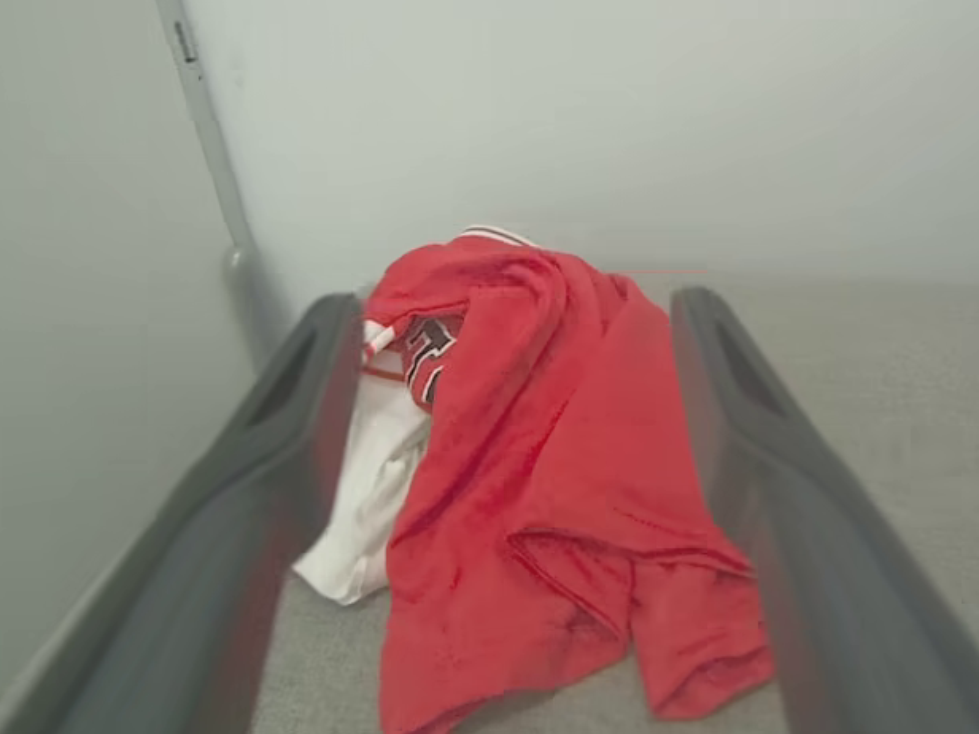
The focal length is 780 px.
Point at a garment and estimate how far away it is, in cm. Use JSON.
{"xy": [339, 566], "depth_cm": 28.1}
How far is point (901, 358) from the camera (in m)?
0.382
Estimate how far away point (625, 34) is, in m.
0.601
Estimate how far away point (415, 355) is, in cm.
33.9
